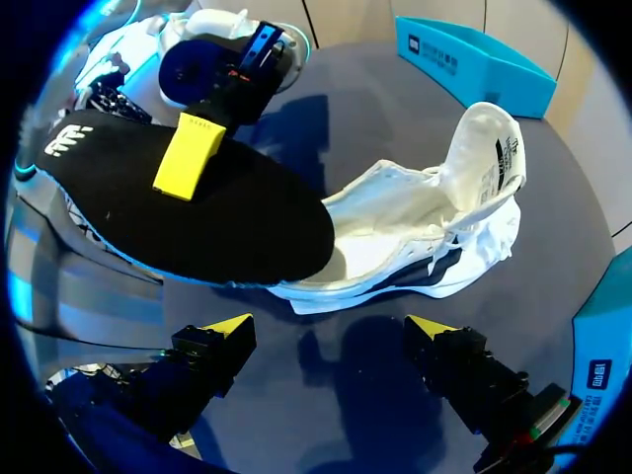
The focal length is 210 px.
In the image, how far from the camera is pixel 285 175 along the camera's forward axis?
0.123 m

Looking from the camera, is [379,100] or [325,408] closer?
[325,408]

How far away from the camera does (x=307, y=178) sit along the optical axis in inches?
11.25

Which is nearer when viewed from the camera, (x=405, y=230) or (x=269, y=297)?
(x=405, y=230)

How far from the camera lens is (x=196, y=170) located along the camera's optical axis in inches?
2.96

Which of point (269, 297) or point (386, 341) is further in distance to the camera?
point (269, 297)

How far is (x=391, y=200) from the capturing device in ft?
0.528

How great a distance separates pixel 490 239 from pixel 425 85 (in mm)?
408

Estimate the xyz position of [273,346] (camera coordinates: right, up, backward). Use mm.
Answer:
(-66, -119, -214)

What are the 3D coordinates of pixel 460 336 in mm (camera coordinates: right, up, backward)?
(55, -39, -68)

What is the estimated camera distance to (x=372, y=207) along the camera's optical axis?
0.169 metres

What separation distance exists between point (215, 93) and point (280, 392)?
291 mm

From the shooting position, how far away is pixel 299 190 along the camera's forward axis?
0.413 feet

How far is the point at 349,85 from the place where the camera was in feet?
1.199

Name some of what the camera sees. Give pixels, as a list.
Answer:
- shoe [425,227]

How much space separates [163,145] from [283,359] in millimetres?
229

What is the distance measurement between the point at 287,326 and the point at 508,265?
28.0 cm

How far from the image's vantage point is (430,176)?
0.134 meters
